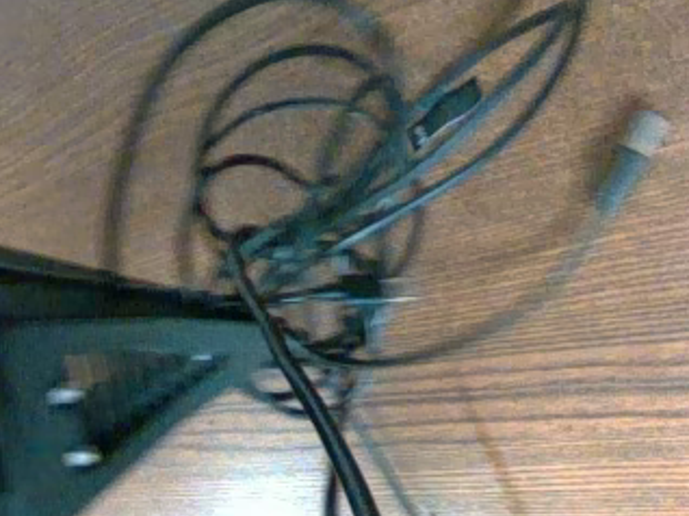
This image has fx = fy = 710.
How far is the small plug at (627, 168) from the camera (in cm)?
22.8
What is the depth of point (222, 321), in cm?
20.3
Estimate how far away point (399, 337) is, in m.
0.303
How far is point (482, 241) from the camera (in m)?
0.273
